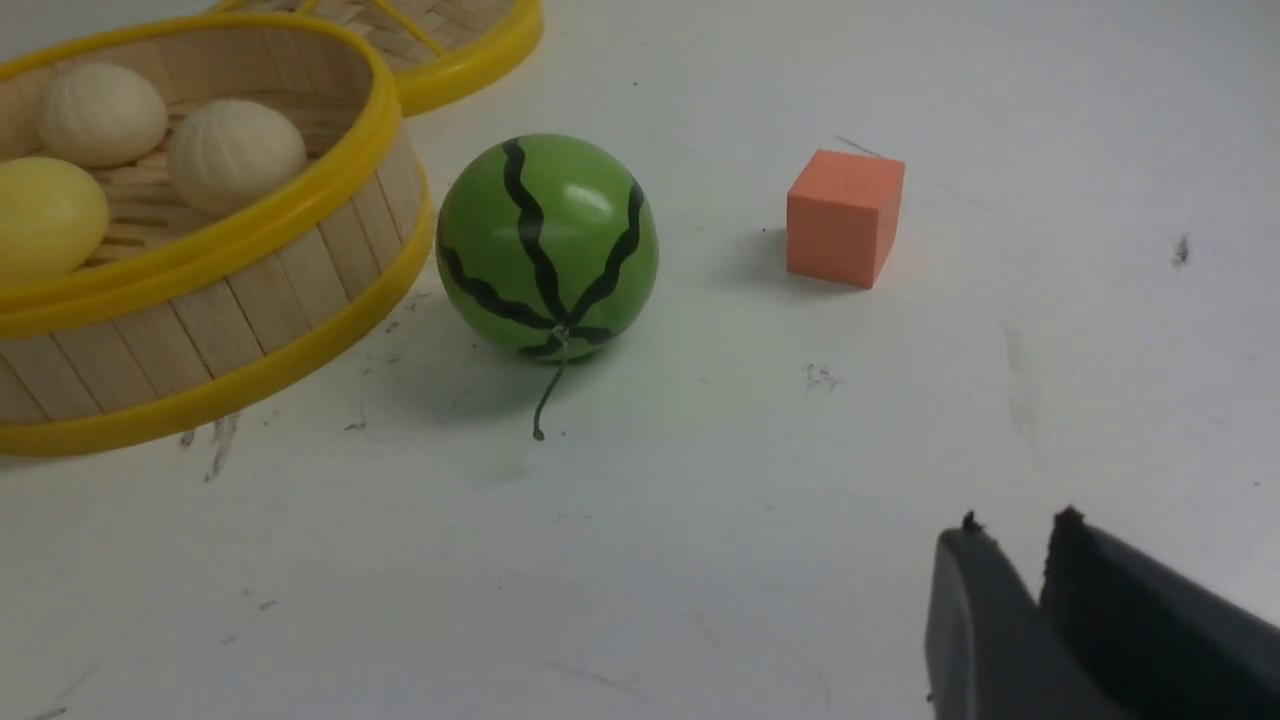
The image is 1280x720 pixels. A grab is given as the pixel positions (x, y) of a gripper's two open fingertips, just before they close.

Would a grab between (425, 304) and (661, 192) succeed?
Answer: Yes

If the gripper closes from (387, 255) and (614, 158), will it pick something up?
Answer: No

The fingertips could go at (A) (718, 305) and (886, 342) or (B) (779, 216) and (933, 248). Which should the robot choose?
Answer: B

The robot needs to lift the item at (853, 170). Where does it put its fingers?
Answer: [[776, 228], [922, 254]]

